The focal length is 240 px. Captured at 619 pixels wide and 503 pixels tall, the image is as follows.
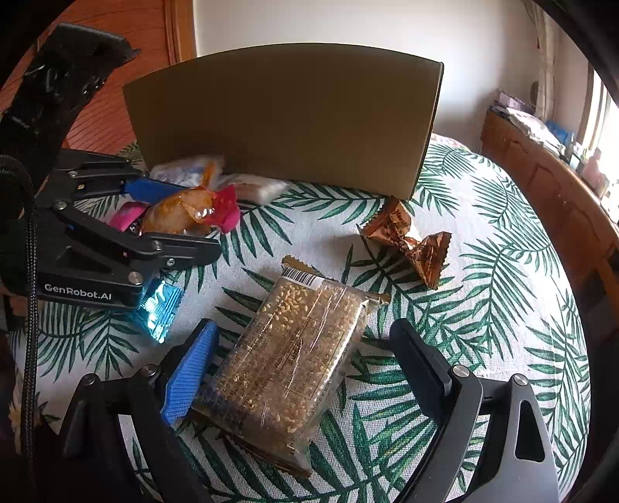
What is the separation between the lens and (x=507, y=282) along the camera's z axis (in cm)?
13.2

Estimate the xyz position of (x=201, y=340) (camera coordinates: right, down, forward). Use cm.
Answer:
(-4.4, 3.6, 9.1)

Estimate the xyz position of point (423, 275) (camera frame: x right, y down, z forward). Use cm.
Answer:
(7.2, 1.1, 13.1)

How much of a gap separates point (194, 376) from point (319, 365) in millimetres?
51

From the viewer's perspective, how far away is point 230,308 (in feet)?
0.414

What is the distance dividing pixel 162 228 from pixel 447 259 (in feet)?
0.636

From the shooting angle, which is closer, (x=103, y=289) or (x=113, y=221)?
(x=103, y=289)

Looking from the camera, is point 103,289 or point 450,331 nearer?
point 103,289

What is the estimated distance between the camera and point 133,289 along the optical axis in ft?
0.266

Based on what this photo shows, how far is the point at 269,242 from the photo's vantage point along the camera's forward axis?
0.159 m

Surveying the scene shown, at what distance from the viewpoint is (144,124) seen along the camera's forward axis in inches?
7.42

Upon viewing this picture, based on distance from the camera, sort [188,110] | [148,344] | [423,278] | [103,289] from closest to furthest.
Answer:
[103,289], [148,344], [423,278], [188,110]

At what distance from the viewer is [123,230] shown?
0.436 ft

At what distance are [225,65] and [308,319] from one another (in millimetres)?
185

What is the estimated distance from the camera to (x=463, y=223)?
0.573ft

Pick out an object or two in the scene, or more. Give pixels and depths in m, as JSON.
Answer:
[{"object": "blue foil packet", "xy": [158, 310], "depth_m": 0.110}, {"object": "copper foil candy", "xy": [409, 239], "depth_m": 0.133}, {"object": "leaf-print counter", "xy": [483, 216], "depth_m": 0.181}, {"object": "sesame bar pack", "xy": [286, 359], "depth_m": 0.088}]

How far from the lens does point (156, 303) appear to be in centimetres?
11.1
